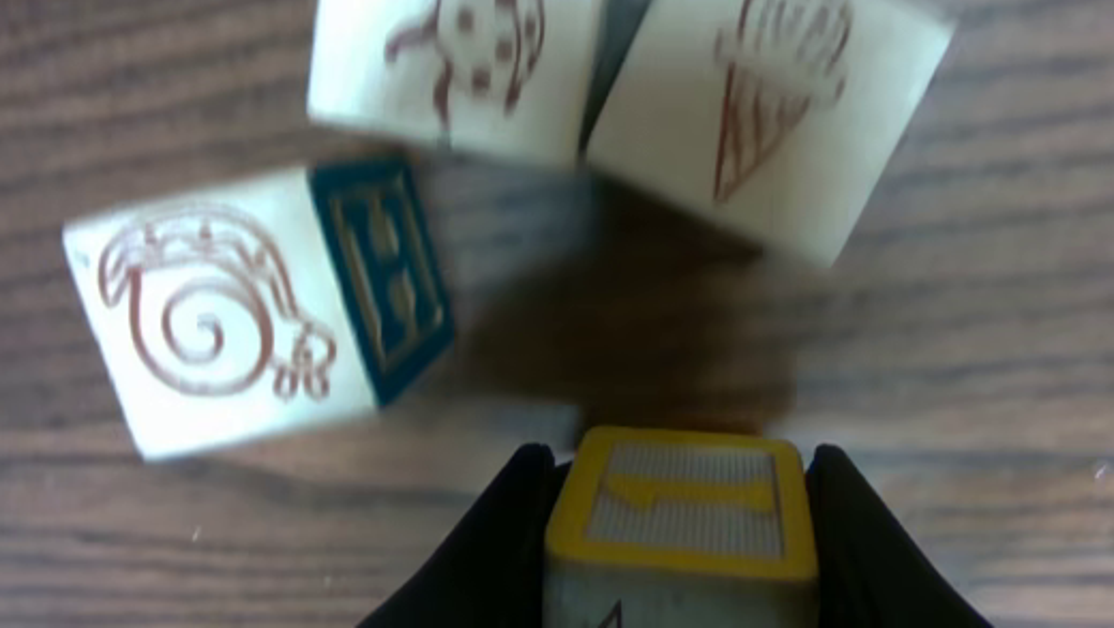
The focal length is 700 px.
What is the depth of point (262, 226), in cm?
7.7
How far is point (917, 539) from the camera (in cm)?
11.4
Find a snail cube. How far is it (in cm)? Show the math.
Location: (262, 292)
Opposite edges: (233, 183), (294, 428)
Size in the image = sqrt((294 - 233)**2 + (428 - 183)**2) = 252 px
Physical size ~ 2.9 cm
Distance = focal length * physical size / size in the image = 700 * 2.9 / 252 = 8.1 cm
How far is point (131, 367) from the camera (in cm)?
8.0
